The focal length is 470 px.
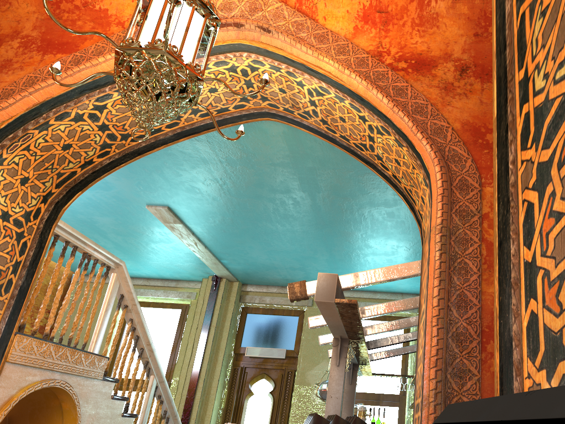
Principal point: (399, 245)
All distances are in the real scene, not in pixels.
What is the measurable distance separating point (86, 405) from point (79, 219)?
4126 millimetres

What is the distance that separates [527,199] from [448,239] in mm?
2453

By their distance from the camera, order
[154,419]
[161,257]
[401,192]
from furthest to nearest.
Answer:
[161,257] > [154,419] > [401,192]

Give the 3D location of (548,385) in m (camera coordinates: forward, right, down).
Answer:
(0.66, 0.22, 0.20)

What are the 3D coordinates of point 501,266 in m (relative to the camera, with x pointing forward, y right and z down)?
(1.01, 0.23, 0.05)

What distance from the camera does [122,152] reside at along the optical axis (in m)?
4.68

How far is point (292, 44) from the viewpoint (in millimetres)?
3896

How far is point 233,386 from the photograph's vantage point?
1054 centimetres

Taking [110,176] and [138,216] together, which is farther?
[138,216]

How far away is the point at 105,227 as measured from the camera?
8.35m

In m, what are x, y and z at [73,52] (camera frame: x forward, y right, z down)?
(3.91, -2.71, -1.60)

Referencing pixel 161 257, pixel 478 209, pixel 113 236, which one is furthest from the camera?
pixel 161 257

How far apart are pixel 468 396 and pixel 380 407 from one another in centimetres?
793

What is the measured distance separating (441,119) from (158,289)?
9.79 metres

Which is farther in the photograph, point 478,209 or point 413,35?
point 413,35

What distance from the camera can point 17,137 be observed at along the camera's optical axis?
12.7 ft

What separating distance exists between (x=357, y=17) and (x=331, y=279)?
224 cm

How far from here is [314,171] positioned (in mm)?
6159

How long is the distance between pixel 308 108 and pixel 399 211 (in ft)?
9.25

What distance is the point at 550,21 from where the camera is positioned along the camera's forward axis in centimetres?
78

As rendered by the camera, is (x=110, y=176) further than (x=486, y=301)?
Yes

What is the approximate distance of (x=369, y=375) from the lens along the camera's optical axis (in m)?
9.02

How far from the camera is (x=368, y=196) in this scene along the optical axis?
671cm
